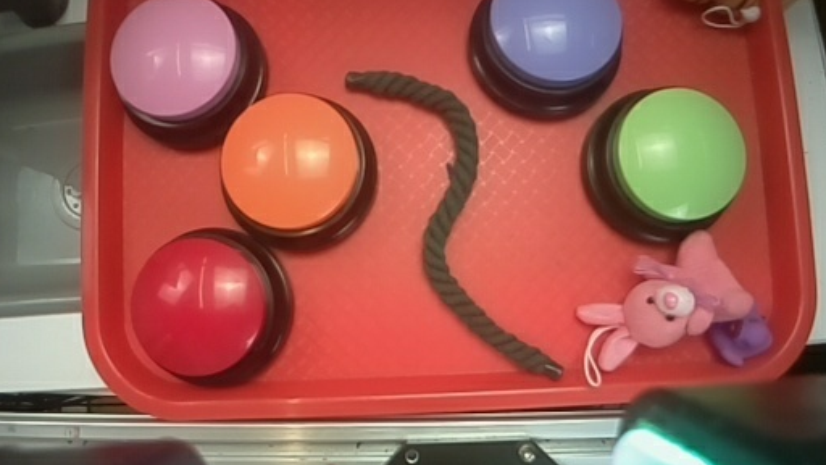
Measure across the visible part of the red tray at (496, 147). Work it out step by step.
Actual size: about 40.4 cm
Edge pixels: (85, 167), (797, 133)
Size in the image = sqrt((797 - 85)^2 + (167 - 133)^2) = 713 px
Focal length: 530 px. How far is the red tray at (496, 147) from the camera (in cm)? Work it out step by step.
Distance = focal length * actual size / size in the image = 530 * 40.4 / 713 = 30.0 cm
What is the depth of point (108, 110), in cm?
29.2
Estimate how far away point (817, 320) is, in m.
0.300
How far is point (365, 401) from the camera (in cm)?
28.5
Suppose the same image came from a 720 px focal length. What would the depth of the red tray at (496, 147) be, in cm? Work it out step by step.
Distance = focal length * actual size / size in the image = 720 * 40.4 / 713 = 40.8 cm
